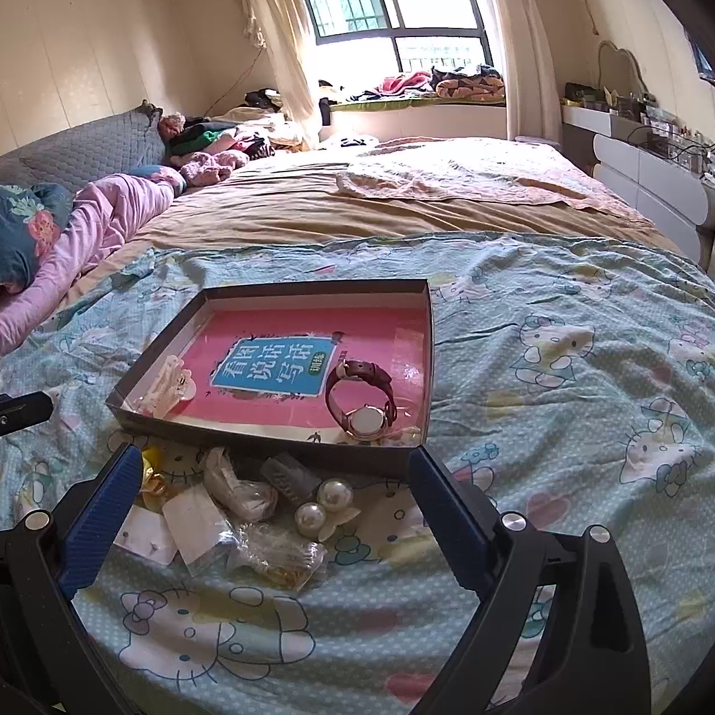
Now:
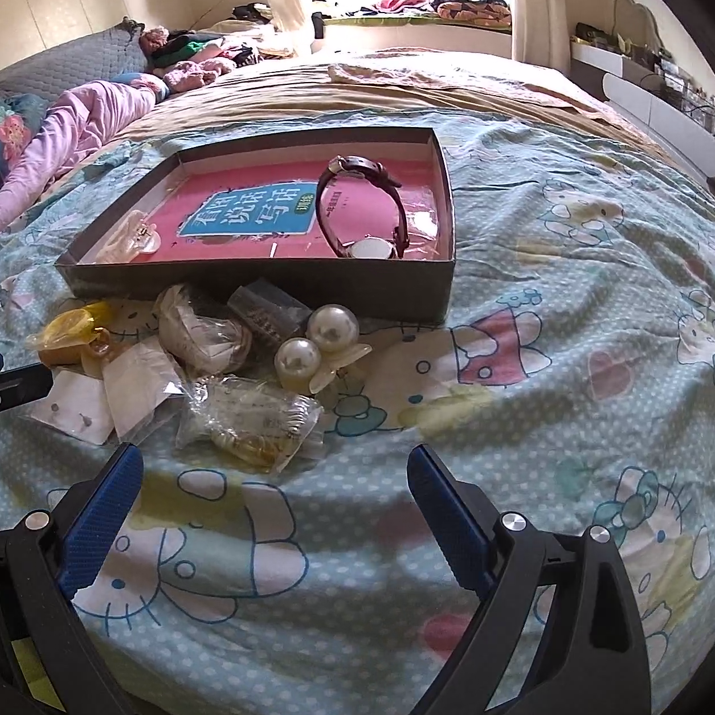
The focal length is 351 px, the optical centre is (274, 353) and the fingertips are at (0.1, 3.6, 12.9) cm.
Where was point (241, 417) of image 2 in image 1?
[272, 555]
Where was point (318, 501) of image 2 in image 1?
[321, 607]
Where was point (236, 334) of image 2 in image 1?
[266, 493]
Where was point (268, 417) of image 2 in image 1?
[290, 556]
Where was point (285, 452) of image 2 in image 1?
[302, 578]
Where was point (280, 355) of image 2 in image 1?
[298, 514]
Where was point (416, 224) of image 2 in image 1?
[405, 385]
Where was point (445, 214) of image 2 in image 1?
[428, 383]
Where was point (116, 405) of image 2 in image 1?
[179, 540]
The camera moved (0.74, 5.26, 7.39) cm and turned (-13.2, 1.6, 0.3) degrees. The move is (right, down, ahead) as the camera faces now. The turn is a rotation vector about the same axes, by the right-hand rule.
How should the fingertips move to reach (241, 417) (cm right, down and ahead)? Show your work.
In image 1: (272, 555)
Lens distortion: too large to triangulate
Depth by eye ~ 14.5 cm
Right of the camera = (x - centre x) * depth / focal length = (241 - 274) * 14.5 / 351 = -1.4 cm
Down from the camera = (y - centre y) * depth / focal length = (417 - 353) * 14.5 / 351 = 2.6 cm
From the fingertips = (right, down, depth) - fingertips = (-1.4, 2.6, 14.5) - (0.1, 3.6, 12.9) = (-1.5, -1.0, 1.6) cm
Between the fingers? no
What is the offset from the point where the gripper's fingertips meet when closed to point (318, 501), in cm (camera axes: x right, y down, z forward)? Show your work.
In image 1: (321, 607)
Lens distortion: too large to triangulate
Depth by eye ~ 12.1 cm
Right of the camera ~ 1.6 cm
Down from the camera ~ 5.5 cm
From the fingertips = (right, down, depth) - fingertips = (1.6, 5.5, 12.1) - (0.1, 3.6, 12.9) = (1.5, 1.9, -0.8) cm
Between the fingers? maybe
